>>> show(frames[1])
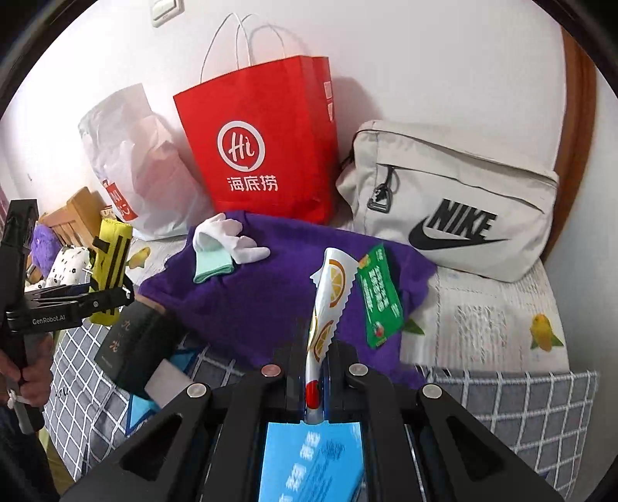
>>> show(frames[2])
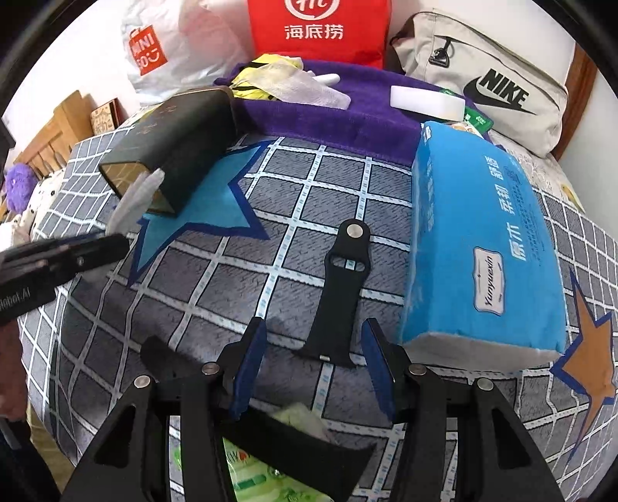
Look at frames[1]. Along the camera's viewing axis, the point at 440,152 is 247 millimeters out.
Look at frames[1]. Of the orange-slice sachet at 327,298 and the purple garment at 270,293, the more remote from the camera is the purple garment.
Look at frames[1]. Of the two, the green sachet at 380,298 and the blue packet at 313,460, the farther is the green sachet.
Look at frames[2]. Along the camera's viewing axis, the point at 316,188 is 174 millimeters out.
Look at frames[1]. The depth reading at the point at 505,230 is 236 millimeters.
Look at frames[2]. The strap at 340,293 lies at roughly 134 millimeters from the camera.
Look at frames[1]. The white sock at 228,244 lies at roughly 322 millimeters from the camera.
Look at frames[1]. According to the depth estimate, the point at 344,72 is 299 millimeters from the camera.
